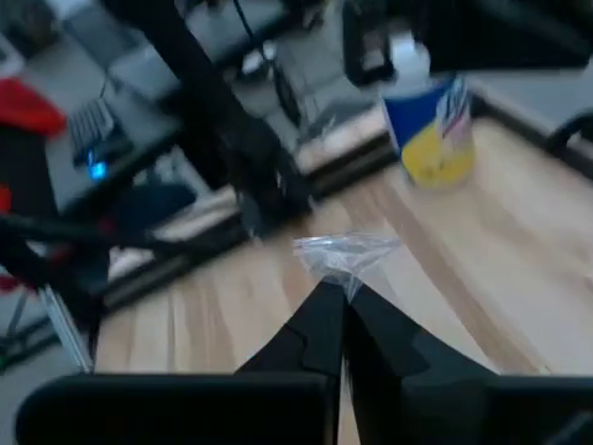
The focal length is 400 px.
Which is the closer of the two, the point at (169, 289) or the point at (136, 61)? The point at (169, 289), by the look of it.
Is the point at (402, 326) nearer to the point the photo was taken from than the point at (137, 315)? yes
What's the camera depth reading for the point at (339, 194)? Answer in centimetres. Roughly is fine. The depth is 65 cm.
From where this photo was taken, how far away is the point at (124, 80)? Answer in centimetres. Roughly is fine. Its depth is about 119 cm.
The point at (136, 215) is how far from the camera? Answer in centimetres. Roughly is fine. Somewhere near 153 cm.
